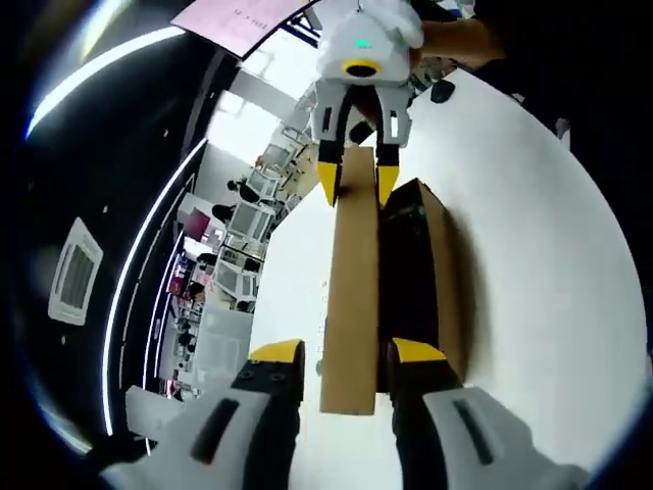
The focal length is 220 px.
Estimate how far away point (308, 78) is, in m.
3.049
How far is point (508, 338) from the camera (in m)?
0.186
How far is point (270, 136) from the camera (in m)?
4.090
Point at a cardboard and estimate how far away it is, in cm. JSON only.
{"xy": [350, 356], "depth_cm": 15.0}
